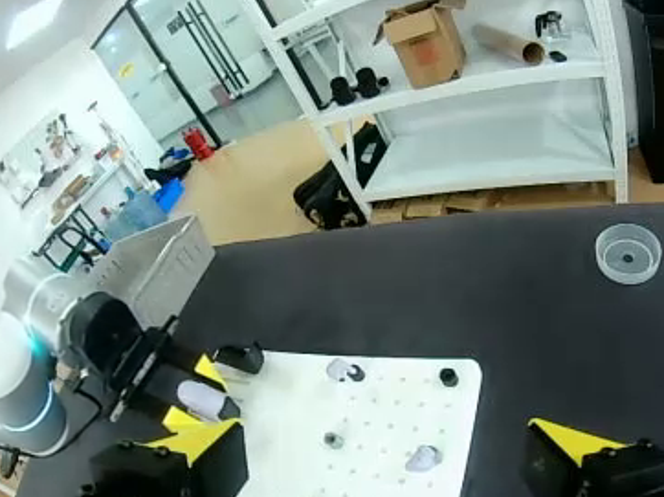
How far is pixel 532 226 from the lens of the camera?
0.344 metres

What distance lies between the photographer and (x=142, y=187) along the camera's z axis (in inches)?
156.09

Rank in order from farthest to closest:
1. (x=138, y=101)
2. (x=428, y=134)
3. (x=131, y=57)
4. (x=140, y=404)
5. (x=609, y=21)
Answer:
(x=138, y=101)
(x=131, y=57)
(x=428, y=134)
(x=609, y=21)
(x=140, y=404)

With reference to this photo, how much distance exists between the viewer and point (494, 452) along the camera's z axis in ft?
0.705

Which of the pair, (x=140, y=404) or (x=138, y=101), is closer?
(x=140, y=404)

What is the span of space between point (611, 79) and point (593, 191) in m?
0.522

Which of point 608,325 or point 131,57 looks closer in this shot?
point 608,325

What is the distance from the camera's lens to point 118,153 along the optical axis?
382.3cm

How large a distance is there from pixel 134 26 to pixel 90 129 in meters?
1.186

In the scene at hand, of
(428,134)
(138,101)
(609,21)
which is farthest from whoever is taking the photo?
(138,101)

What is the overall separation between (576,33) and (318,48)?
93.05 inches

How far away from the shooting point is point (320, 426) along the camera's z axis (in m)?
0.292

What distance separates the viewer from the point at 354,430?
0.274 metres

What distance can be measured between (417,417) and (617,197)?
4.545 feet

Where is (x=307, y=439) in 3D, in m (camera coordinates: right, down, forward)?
(-0.024, 0.153, 0.288)

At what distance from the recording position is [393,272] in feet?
1.290

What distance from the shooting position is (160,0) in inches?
118.65

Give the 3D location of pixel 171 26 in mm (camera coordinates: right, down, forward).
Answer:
(-1703, -2258, 3230)

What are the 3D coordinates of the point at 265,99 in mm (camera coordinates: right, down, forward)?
(-731, -1542, 3801)

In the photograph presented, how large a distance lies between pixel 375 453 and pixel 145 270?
68.4cm

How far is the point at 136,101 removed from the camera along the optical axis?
4004mm

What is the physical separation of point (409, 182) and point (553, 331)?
1.451 metres

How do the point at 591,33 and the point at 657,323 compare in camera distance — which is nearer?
the point at 657,323
